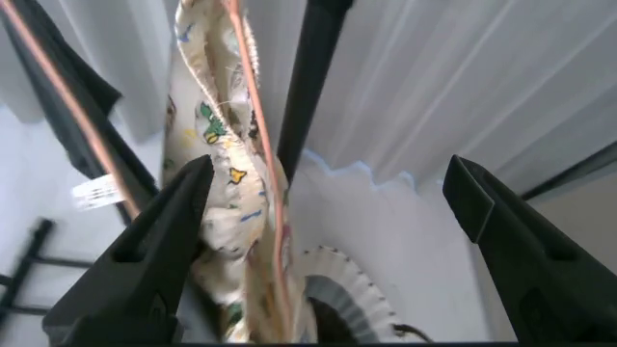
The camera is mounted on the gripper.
Q: Find the distance between the surface at (314, 188) and the surface at (450, 302). Reply in plain English.
A: Just about 687 millimetres.
Q: Which is nearest the camera out of the surface at (89, 28) and the surface at (314, 188)? Reply in plain English.
A: The surface at (89, 28) is the nearer one.
Q: distance camera the surface at (155, 114)
Reply in plain English.
A: 1196 millimetres, roughly.
Q: Is the surface at (589, 53) further away from the camera than the surface at (50, 158)? Reply YES or NO.
A: NO
Q: distance from the surface at (339, 138) to the surface at (589, 53)? Reply in plain English.
A: Somewhere around 736 millimetres.
Q: Estimate depth: the surface at (339, 138). Reply in plain English.
A: About 1176 millimetres.
